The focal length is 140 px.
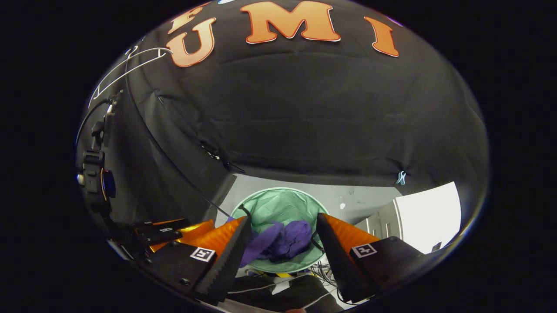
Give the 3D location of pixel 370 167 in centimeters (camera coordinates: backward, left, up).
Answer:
(-86.6, -66.0, -6.4)

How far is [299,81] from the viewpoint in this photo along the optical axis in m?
0.506

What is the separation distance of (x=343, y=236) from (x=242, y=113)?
0.715m

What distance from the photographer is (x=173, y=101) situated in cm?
61.2

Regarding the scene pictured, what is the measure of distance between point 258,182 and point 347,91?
912 mm

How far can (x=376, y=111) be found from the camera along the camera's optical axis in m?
0.550

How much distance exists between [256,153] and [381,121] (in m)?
0.802

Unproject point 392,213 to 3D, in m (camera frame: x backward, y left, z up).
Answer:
(-0.314, -0.372, -0.202)

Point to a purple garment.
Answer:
(289,239)

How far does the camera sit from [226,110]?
2.168 feet

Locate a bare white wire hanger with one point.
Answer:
(130, 65)

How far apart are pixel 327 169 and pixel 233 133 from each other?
675 millimetres

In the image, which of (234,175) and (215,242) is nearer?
(215,242)

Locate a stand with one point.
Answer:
[93,174]

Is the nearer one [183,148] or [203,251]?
[203,251]

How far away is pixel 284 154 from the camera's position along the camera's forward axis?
0.879m

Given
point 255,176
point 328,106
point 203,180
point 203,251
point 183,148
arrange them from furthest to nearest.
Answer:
point 255,176
point 203,180
point 183,148
point 328,106
point 203,251

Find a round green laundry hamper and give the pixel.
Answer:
(283,201)

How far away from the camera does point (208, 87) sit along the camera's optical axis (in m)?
0.546

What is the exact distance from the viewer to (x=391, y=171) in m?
0.853

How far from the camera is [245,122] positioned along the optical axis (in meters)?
0.716
